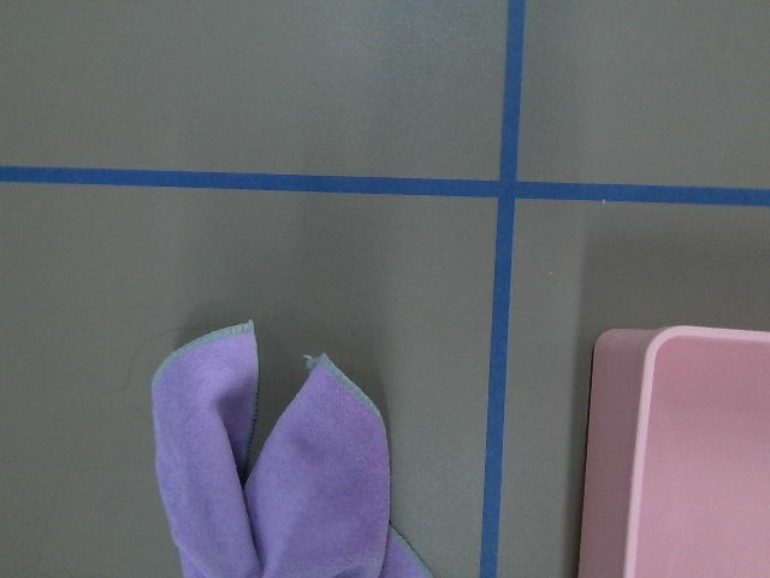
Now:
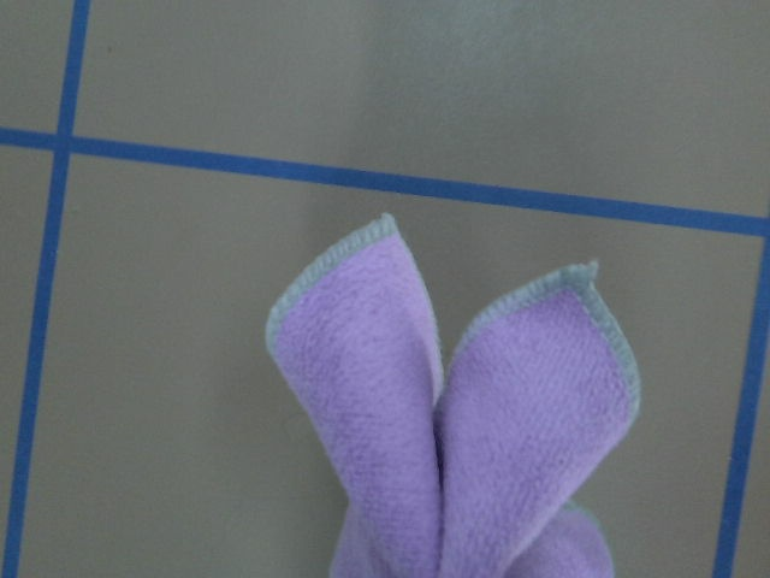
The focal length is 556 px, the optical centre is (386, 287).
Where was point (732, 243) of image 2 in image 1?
[470, 205]
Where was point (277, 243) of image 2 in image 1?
[81, 240]
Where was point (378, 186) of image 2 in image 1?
[164, 181]
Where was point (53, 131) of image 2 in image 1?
out of view
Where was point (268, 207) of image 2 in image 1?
[72, 209]
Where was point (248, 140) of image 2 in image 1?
[49, 151]
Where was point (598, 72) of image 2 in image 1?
[343, 66]
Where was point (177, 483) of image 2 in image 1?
[13, 462]
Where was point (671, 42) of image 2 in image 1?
[403, 34]
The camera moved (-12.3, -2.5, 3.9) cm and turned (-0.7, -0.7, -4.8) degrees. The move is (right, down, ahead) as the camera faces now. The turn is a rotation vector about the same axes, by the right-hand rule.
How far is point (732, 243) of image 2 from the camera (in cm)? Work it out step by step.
Same point in image 1: (470, 205)
Lens distortion: small
Without the rotation = (470, 205) rotated by (0.7, 0.7, 4.8) degrees = (484, 206)
Parallax in x = 484 − 732 = -248 px
Pixels from centre = 484 − 386 = 98 px
Depth = (focal length × move right − pixels from centre × move ahead) / parallax = (556 × (-12.3) − 98 × 3.9) / (-248) = (-6838.8 − 382.2) / (-248) = -7221 / (-248) = 29.1 cm
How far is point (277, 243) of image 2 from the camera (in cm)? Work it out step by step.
Same point in image 1: (81, 240)
Lens distortion: small
Without the rotation = (81, 240) rotated by (0.7, 0.7, 4.8) degrees = (95, 209)
Parallax in x = 95 − 277 = -182 px
Pixels from centre = 95 − 386 = -291 px
Depth = (focal length × move right − pixels from centre × move ahead) / parallax = (556 × (-12.3) − (-291) × 3.9) / (-182) = (-6838.8 − (-1134.9)) / (-182) = -5703.9 / (-182) = 31.3 cm
